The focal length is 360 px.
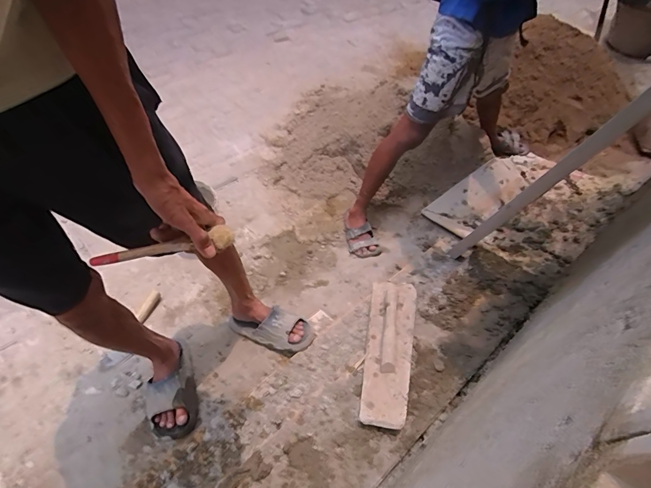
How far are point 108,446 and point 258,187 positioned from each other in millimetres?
1103

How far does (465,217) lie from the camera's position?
1449mm

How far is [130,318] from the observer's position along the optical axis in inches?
35.69

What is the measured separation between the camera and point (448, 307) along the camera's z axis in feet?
3.739

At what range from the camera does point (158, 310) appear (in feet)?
4.131

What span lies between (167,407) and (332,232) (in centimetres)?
86.5

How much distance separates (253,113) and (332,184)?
2.351ft

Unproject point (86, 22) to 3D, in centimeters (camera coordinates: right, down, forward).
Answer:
(-25.6, -23.9, 40.6)

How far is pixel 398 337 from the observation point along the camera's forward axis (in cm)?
105.2

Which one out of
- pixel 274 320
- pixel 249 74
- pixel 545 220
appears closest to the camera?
pixel 274 320

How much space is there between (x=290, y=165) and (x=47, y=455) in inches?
51.82

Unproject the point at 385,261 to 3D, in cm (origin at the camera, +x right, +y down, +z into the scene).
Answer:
(23.1, 6.5, 136.1)

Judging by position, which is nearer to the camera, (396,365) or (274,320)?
(396,365)

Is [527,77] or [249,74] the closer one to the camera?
[527,77]

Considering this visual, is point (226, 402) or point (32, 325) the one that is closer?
point (226, 402)

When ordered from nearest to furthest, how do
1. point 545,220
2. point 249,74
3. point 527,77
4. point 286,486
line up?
point 286,486 < point 545,220 < point 527,77 < point 249,74

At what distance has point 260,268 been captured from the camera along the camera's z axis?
1.417m

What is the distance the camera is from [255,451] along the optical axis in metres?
0.896

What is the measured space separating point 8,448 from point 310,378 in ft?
2.657

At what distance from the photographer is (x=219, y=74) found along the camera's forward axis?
88.41 inches

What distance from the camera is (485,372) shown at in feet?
3.332

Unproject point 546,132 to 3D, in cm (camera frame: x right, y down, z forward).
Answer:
(112.3, -56.4, 180.5)

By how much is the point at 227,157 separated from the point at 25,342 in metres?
1.059
